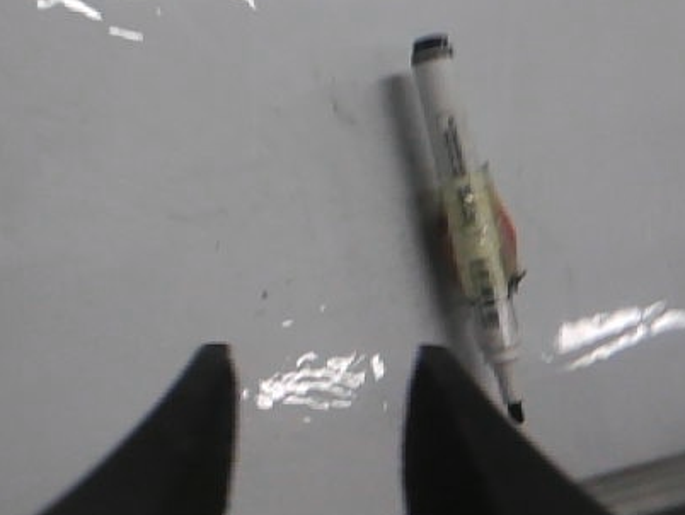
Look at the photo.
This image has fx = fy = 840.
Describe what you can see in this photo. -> A white marker-like pen with black ends lies or rests against a glossy, pale grey surface, with yellowish tape and something reddish around its middle. Two dark gripper fingers reach in from the bottom edge. Bright reflections shine on the surface, and the picture is a bit blurry.
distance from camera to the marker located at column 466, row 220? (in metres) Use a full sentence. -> In this image, the depth of the marker located at column 466, row 220 is roughly 0.275m.
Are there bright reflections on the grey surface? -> Yes, there are several.
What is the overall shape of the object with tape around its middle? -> Long, thin and cylindrical
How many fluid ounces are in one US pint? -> There are 16 US fluid ounces in one US pint.
